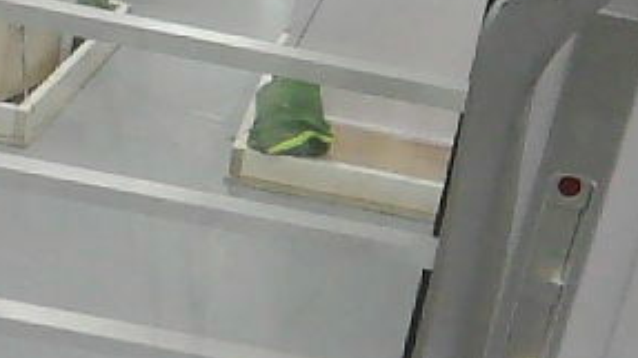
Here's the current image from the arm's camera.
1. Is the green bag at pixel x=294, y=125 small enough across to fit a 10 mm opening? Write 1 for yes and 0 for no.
0
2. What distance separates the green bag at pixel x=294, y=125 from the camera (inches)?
17.0 in
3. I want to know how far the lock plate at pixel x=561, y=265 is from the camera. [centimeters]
42.6 cm
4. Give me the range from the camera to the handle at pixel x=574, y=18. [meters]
0.350 m
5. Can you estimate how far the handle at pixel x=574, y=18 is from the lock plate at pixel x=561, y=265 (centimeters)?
11.6 cm
